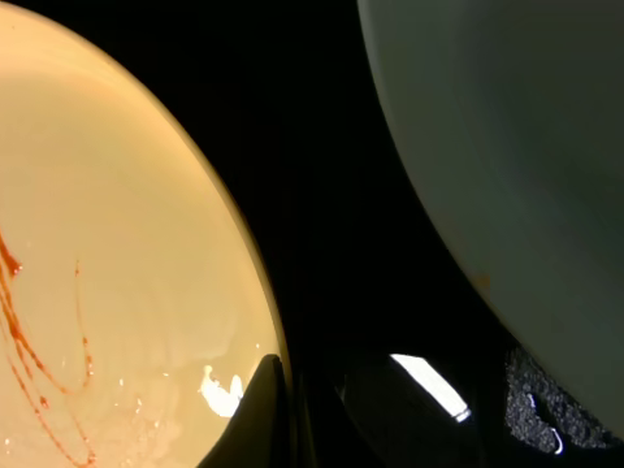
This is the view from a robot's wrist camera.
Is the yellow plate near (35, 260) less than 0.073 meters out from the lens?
No
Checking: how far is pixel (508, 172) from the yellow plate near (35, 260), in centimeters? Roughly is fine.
roughly 12 centimeters
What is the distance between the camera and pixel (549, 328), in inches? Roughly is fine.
Its depth is about 3 inches.
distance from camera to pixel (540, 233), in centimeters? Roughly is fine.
About 8 centimeters from the camera.
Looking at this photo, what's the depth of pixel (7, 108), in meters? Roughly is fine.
It's about 0.10 meters away.
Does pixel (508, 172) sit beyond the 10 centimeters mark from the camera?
No
